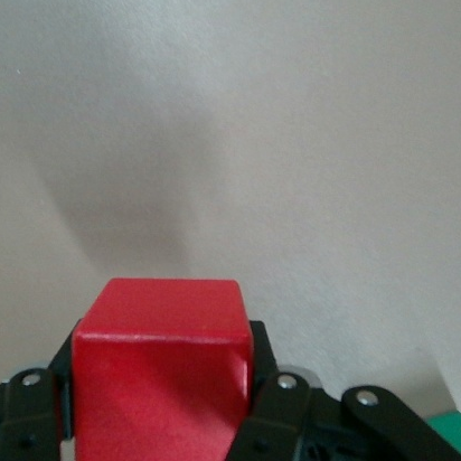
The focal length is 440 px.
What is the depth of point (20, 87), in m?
0.229
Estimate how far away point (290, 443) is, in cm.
8.5
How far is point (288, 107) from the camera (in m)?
0.229
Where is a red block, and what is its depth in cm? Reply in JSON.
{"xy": [163, 346], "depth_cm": 11.4}
